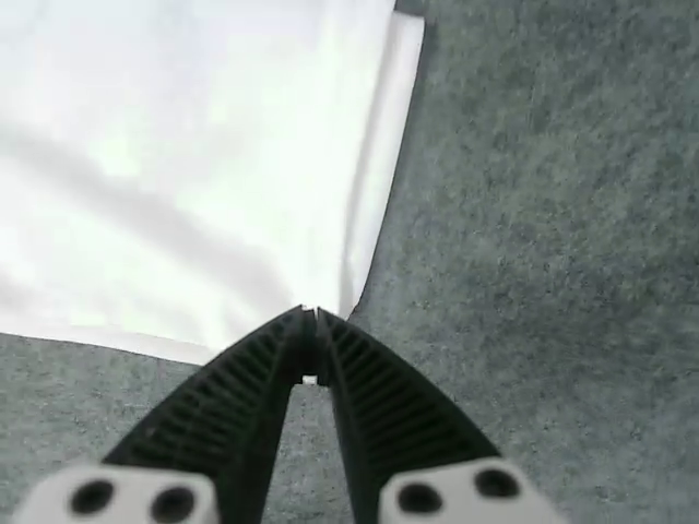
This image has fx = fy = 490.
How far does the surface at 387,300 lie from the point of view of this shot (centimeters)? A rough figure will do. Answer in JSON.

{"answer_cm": 19}

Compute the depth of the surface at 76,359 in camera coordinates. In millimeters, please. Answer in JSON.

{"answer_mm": 212}

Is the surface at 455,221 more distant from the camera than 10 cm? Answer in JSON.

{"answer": true}

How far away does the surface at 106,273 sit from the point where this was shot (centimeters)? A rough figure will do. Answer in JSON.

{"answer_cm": 19}

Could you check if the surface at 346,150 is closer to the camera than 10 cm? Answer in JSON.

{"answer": false}

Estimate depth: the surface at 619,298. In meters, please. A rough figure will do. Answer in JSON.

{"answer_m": 0.19}

